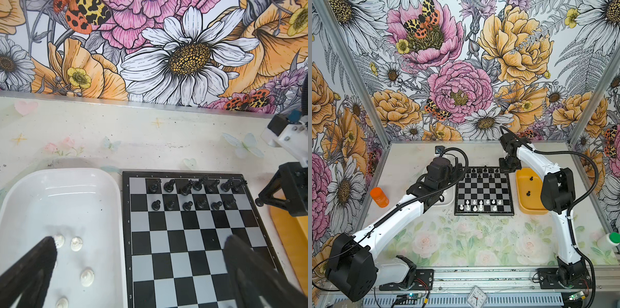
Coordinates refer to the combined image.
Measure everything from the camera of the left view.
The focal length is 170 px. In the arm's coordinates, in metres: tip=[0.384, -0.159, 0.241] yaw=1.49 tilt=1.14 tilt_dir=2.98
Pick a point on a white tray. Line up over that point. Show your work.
White tray: pixel (60, 181)
Where the gripper would land: (116, 277)
Offset right in the image ≈ -0.106 m
Offset up in the image ≈ 0.127 m
Image right, in the arm's axes = (cos(yaw), sin(yaw)) = (cos(1.49), sin(1.49)) = (0.081, 0.997)
Image up, in the arm's axes = (-sin(yaw), cos(yaw)) = (-0.997, 0.081)
Move = offset right * image right + offset up * image up = -0.106 * (0.081, 0.997) + 0.127 * (-0.997, 0.081) = (-0.135, -0.095) m
New position = tip + move = (0.384, -0.159) + (-0.135, -0.095) = (0.249, -0.254) m
Length of the move = sqrt((-0.135)^2 + (-0.095)^2) = 0.165 m
Lined up before moving (within 0.02 m)? 0.165 >= 0.02, so no
